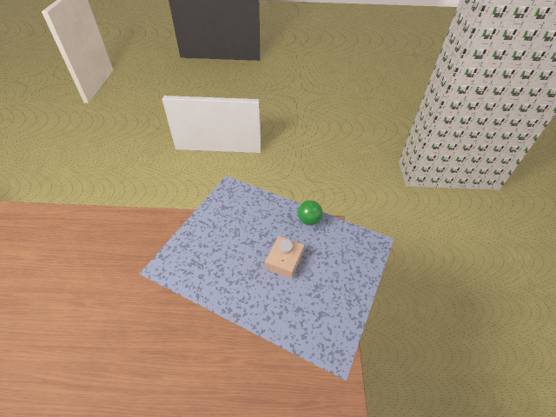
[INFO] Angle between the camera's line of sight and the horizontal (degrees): 49°
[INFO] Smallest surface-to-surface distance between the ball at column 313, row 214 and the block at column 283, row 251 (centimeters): 7 cm
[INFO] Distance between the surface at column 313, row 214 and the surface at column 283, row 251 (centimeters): 13 cm
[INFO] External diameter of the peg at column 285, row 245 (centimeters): 3 cm
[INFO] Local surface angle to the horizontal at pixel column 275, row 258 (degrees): 0°
